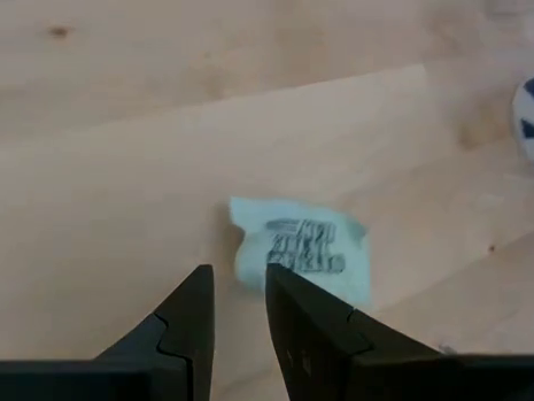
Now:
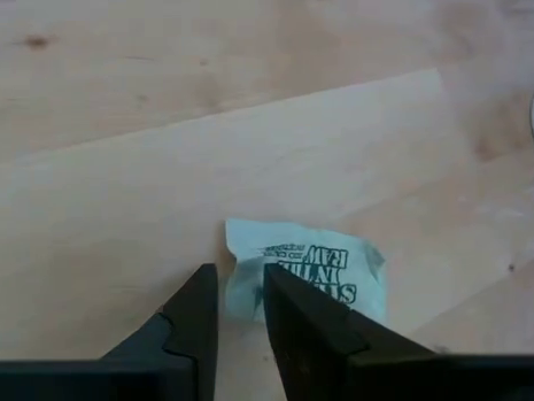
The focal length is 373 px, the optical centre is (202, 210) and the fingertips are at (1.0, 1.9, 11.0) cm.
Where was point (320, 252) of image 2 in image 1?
[312, 226]
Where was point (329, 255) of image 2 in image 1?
[319, 229]
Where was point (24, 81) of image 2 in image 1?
[47, 66]
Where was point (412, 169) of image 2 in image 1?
[400, 156]
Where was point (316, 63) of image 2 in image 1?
[310, 58]
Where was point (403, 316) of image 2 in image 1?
[389, 288]
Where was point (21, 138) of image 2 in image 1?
[42, 117]
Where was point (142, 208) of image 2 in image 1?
[152, 186]
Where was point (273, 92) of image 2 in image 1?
[271, 83]
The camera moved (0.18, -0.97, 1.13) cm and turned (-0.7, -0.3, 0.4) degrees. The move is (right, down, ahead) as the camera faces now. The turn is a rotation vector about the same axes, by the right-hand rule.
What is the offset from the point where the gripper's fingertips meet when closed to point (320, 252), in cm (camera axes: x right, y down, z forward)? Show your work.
Same point in image 1: (312, 226)
Lens distortion: small
Corrected for the turn = (312, 226) rotated by (0.7, 0.3, -0.4) degrees = (314, 221)
Disparity in y = 221 - 252 = -31 px
Pixels from centre = 221 - 210 = 11 px
Depth = (focal length * move down - pixels from centre * move ahead) / disparity = (373 * (-0.97) - 11 * 1.13) / (-31) = (-361.81 - 12.43) / (-31) = -374.24 / (-31) = 12.1 cm
Right of the camera = (x - centre x) * depth / focal length = (320 - 202) * 12.1 / 373 = 3.8 cm
Down from the camera = (y - centre y) * depth / focal length = (252 - 210) * 12.1 / 373 = 1.4 cm
Offset = (right, down, depth) - fingertips = (3.8, 1.4, 12.1) - (1.0, 1.9, 11.0) = (2.8, -0.5, 1.1) cm
Between the fingers? maybe
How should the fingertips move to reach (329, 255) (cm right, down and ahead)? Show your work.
Same point in image 1: (319, 229)
Lens distortion: small
Corrected for the turn = (319, 229) rotated by (0.7, 0.3, -0.4) degrees = (321, 224)
Disparity in y = 224 - 255 = -31 px
Pixels from centre = 224 - 210 = 14 px
Depth = (focal length * move down - pixels from centre * move ahead) / disparity = (373 * (-0.97) - 14 * 1.13) / (-31) = (-361.81 - 15.82) / (-31) = -377.63 / (-31) = 12.2 cm
Right of the camera = (x - centre x) * depth / focal length = (329 - 202) * 12.2 / 373 = 4.2 cm
Down from the camera = (y - centre y) * depth / focal length = (255 - 210) * 12.2 / 373 = 1.5 cm
Offset = (right, down, depth) - fingertips = (4.2, 1.5, 12.2) - (1.0, 1.9, 11.0) = (3.2, -0.4, 1.2) cm
Between the fingers? maybe
